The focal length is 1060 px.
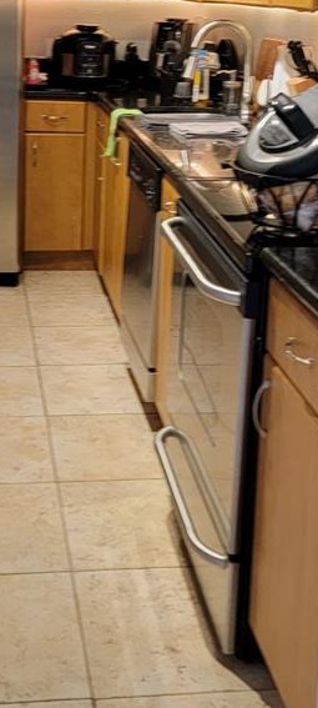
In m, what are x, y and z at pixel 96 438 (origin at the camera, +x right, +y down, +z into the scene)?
(-0.20, 0.26, 3.38)

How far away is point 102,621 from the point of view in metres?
2.47

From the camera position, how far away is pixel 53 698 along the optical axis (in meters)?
2.22

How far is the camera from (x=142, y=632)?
2438 mm

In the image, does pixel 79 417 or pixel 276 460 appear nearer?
pixel 276 460

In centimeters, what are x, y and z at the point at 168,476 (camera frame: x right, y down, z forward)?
(2, 30, 276)

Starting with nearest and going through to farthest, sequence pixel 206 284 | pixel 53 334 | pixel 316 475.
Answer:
pixel 316 475 < pixel 206 284 < pixel 53 334

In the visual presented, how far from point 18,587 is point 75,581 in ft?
0.45

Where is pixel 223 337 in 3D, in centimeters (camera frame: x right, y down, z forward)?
(13, -4, 221)

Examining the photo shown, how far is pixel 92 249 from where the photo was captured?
209 inches

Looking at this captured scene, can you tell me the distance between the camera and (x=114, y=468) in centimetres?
319

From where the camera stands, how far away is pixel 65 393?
3743 mm

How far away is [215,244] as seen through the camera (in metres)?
2.32

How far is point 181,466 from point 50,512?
432 mm

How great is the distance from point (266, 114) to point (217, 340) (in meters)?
0.49

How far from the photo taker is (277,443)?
1.98 meters

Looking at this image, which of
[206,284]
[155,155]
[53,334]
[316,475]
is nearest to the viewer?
[316,475]

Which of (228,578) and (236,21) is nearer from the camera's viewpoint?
(228,578)

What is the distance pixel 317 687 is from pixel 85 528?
116cm

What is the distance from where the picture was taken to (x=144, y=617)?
2.50 meters

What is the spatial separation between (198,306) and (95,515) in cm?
75

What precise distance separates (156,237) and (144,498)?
2.56ft
